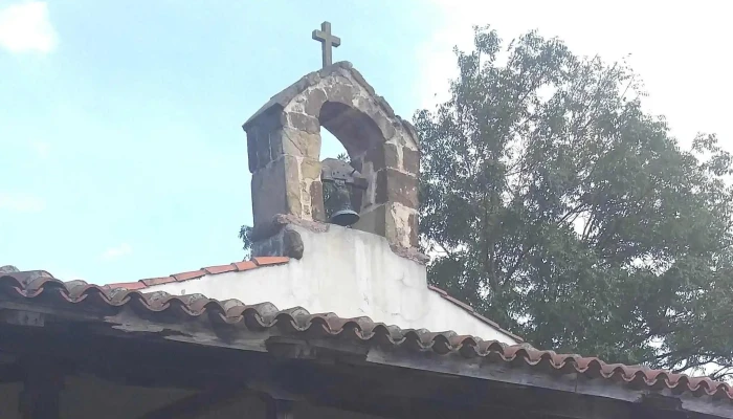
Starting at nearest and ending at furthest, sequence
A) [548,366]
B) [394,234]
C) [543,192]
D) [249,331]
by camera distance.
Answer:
1. [249,331]
2. [548,366]
3. [394,234]
4. [543,192]

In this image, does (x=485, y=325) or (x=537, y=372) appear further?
(x=485, y=325)

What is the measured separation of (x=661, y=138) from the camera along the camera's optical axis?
14.2 meters

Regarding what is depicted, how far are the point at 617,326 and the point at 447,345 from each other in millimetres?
9719

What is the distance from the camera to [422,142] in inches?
599

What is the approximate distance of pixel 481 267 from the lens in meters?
13.7

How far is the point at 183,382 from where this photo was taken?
419 cm

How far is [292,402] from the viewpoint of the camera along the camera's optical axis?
4141mm

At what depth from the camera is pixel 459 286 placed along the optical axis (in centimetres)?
1375

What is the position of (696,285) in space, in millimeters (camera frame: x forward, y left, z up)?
(13273, -4784, -1099)

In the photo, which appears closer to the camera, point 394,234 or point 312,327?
point 312,327

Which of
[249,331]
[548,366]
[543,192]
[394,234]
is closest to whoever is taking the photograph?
[249,331]

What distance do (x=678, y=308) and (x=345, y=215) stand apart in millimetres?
8581

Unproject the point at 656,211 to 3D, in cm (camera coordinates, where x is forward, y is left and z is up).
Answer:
(1409, -445, -2)

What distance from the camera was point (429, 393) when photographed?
4.63m

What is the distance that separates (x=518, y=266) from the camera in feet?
45.8

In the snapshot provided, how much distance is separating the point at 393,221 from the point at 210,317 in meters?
3.30

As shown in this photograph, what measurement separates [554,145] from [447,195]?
1920 mm

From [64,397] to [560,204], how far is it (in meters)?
10.9

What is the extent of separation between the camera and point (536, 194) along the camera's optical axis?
1446 centimetres

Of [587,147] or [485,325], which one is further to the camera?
[587,147]

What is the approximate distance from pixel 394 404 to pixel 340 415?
49 centimetres

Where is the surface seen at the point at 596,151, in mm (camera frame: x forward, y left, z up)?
(14469, -3628, 917)
